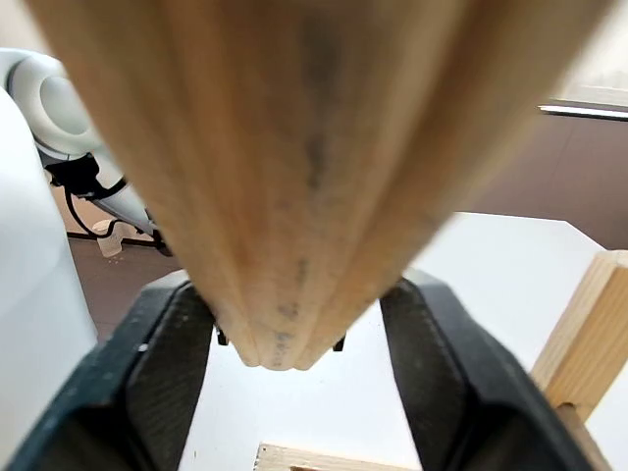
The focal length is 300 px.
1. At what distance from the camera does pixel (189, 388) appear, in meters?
Pixel (189, 388) appears at a camera distance of 0.07 meters.
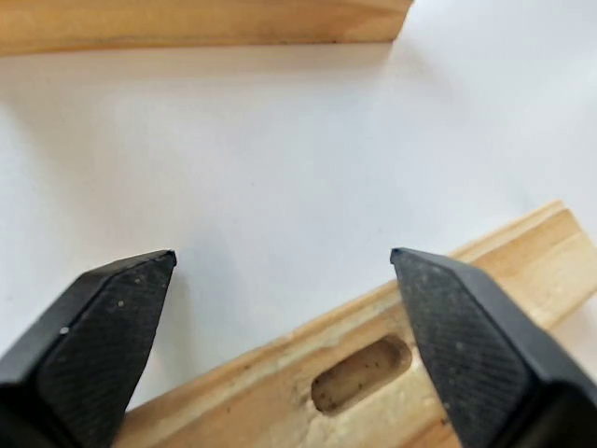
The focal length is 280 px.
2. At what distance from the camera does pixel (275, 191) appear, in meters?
Pixel (275, 191) appears at a camera distance of 0.12 meters.
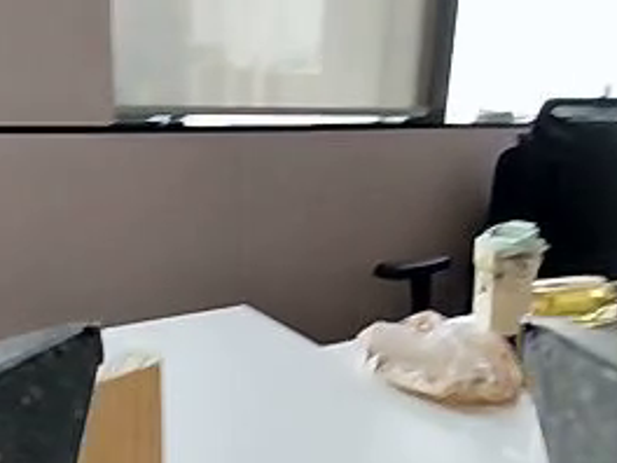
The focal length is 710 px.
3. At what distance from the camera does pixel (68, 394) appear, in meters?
Pixel (68, 394) appears at a camera distance of 0.09 meters.
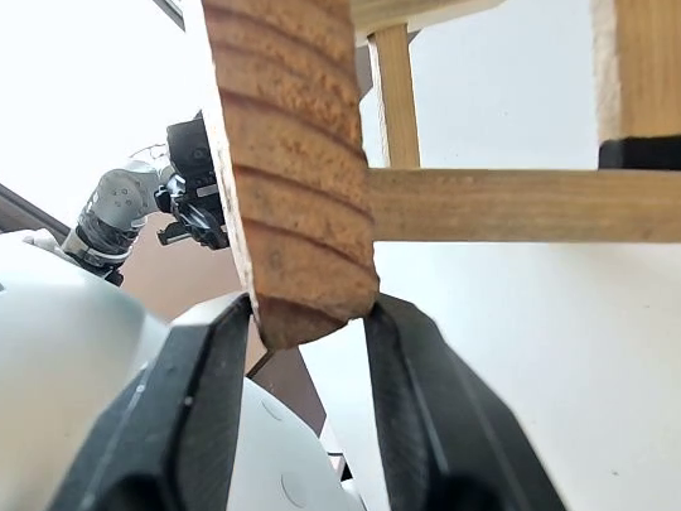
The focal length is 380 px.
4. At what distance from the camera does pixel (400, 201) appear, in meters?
Pixel (400, 201) appears at a camera distance of 0.10 meters.
